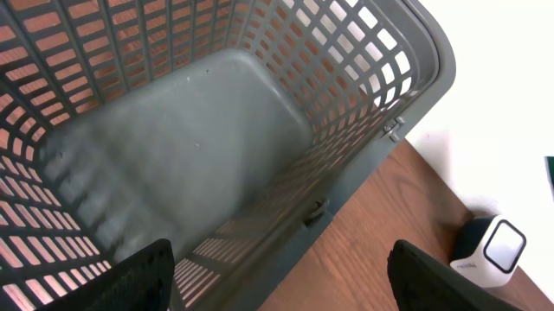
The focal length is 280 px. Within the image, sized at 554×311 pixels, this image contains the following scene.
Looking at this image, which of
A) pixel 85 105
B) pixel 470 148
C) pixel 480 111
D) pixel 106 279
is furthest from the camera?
pixel 470 148

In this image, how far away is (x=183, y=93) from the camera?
44.6 centimetres

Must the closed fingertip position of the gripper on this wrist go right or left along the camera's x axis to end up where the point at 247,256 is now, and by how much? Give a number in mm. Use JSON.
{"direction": "left", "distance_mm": 19}

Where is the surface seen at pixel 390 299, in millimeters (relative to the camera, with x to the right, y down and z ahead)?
(193, 248, 481)

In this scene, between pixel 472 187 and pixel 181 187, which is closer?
pixel 181 187

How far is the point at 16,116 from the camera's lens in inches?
11.37

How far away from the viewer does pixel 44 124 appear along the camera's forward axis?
1.088 ft

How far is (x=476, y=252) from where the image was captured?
0.508 meters

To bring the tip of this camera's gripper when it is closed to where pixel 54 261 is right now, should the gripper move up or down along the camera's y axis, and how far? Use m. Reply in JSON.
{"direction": "down", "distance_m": 0.046}

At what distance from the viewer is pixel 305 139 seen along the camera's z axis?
499 mm

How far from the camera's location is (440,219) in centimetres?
58.2

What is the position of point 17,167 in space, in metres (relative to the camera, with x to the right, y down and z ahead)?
(-0.268, 0.011, 0.285)

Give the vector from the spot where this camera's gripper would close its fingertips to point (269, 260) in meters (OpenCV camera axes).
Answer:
(-0.004, 0.025, 0.061)

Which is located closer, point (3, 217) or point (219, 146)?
point (3, 217)

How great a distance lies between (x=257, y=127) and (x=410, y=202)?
350 mm

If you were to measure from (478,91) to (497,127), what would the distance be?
7.6cm

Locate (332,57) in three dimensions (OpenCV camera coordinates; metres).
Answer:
(0.077, -0.141, 0.401)

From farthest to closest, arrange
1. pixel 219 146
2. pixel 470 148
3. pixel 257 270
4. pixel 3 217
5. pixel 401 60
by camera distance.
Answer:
pixel 470 148
pixel 219 146
pixel 401 60
pixel 3 217
pixel 257 270

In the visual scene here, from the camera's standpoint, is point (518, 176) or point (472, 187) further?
point (472, 187)

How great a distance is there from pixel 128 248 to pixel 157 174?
0.335 feet

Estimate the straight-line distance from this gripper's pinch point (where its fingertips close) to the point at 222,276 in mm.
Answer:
95

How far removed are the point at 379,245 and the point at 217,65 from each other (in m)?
0.433

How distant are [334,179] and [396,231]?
402mm

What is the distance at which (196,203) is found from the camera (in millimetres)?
399

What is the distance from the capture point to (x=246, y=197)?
0.429 m

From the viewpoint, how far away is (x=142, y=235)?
1.180ft

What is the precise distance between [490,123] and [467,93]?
6.7 cm
